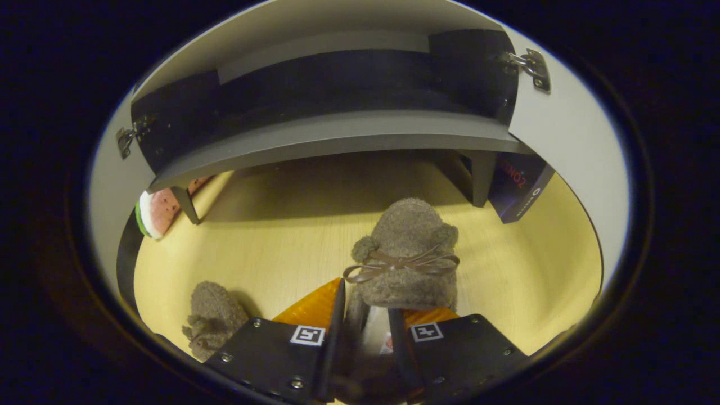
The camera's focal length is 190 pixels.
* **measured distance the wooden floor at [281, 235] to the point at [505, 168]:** 30 centimeters
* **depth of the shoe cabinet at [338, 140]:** 11 centimeters
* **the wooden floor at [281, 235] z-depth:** 20 centimeters
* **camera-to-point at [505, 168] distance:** 17 centimeters
